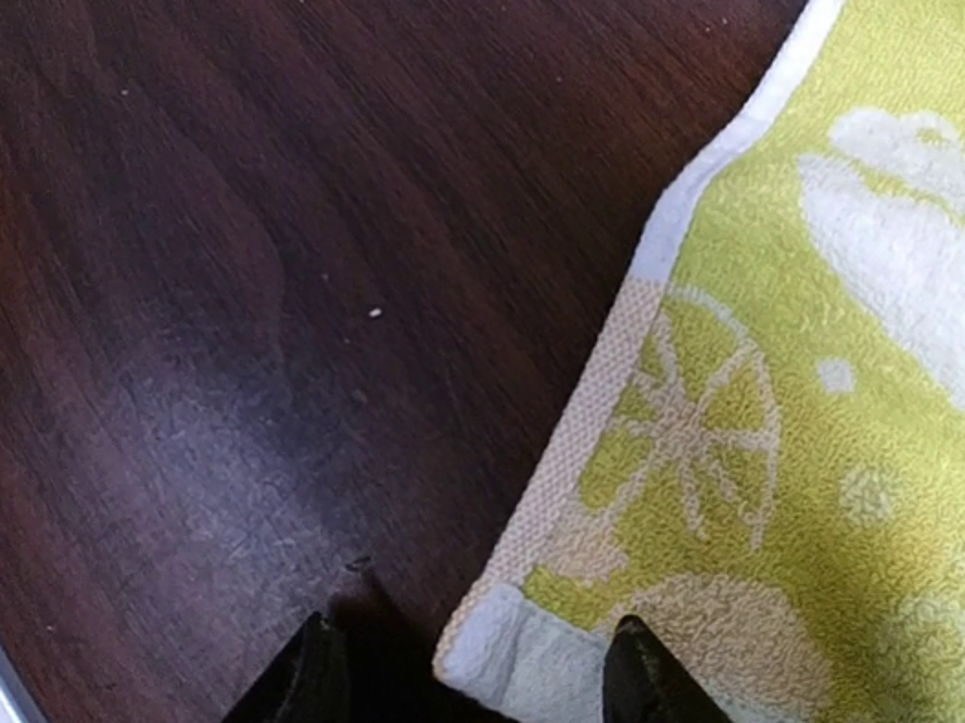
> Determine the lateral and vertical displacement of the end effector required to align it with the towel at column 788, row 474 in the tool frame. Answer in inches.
2.0 right / 1.1 up
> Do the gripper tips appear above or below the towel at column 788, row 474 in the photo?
below
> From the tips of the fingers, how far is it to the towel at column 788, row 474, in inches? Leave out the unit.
2.3
